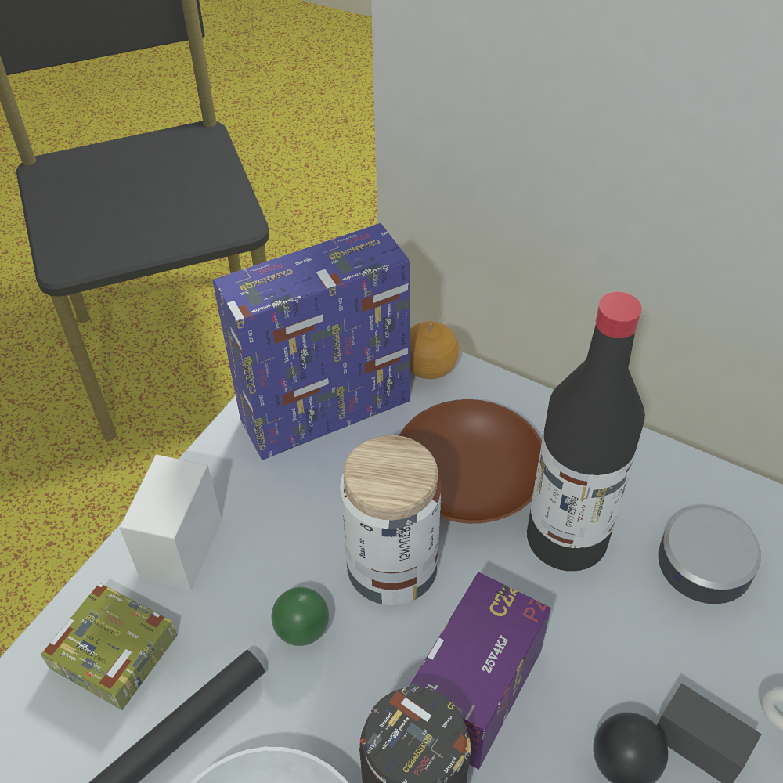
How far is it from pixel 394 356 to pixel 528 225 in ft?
0.794

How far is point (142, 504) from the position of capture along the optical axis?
0.853 m

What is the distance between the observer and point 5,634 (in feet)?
6.090

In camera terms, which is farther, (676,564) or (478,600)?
(676,564)

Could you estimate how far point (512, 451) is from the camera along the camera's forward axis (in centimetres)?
98.4

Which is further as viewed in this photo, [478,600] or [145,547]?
[145,547]

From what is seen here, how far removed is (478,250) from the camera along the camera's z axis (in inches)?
45.73

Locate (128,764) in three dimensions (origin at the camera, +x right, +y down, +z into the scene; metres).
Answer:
(-0.204, 0.290, 0.771)

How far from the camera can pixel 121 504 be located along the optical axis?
204.3 centimetres

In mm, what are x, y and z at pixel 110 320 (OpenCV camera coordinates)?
(-677, -170, 2388)

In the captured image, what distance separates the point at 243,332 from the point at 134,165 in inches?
51.52

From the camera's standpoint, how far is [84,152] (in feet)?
6.762

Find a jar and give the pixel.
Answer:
(391, 519)

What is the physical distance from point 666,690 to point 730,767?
8.7 centimetres

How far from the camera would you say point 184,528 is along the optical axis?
2.791 ft

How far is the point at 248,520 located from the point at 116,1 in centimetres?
131.3

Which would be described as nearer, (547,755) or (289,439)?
(547,755)

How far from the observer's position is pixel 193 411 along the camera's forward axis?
220.2cm
